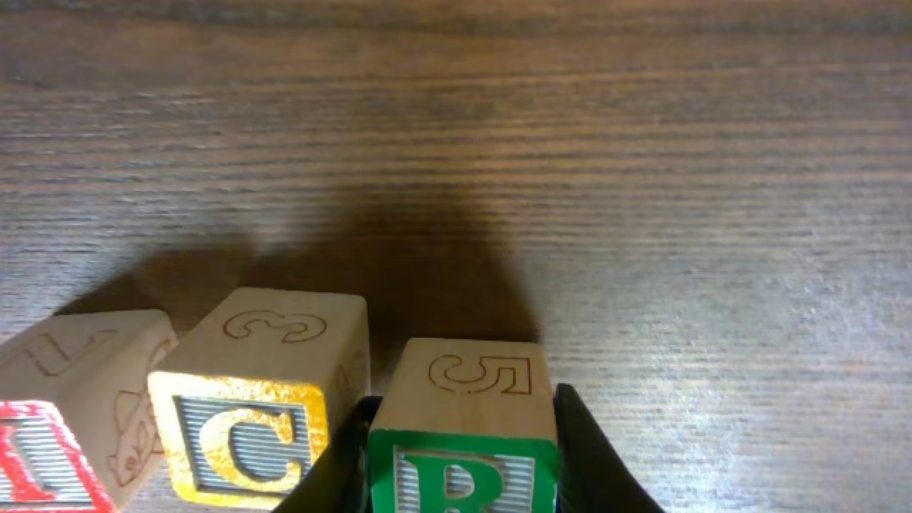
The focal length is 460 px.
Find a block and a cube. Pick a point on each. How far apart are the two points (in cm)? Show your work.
Block: pixel (463, 429), depth ≈ 7.6 cm
Cube: pixel (80, 446), depth ≈ 8.1 cm
Difference across the image ≈ 6.8 cm
Depth difference = 8.1 - 7.6 = 0.5 cm
Straight-line distance = √(difference across the image² + depth difference²) = √(6.8² + 0.5²) = 6.8 cm
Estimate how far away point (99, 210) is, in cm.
9.5
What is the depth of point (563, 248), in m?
0.092
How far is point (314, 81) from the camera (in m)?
0.083
